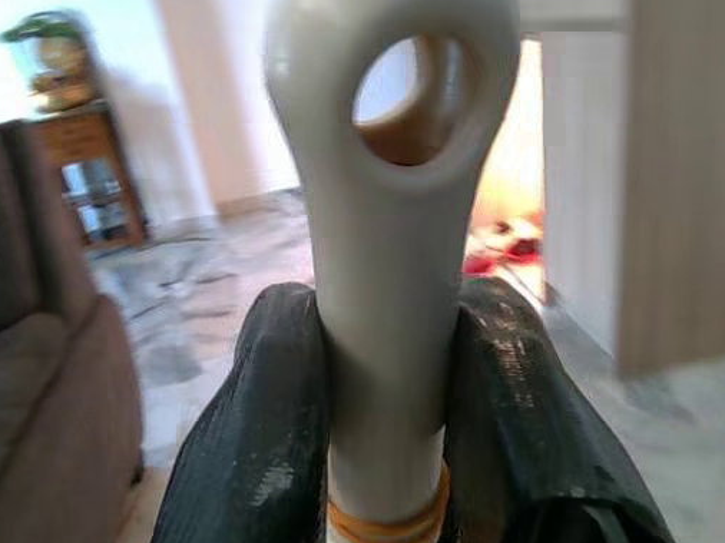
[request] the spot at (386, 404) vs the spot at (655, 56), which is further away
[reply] the spot at (655, 56)
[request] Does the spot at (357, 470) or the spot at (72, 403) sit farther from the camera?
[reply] the spot at (72, 403)
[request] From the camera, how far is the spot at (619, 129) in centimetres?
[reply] about 115.1 cm
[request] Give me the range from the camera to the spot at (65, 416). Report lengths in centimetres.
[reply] about 91.4 cm
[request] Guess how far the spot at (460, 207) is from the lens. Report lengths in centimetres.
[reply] about 7.3 cm
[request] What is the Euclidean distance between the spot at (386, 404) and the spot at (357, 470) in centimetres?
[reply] about 1.5 cm
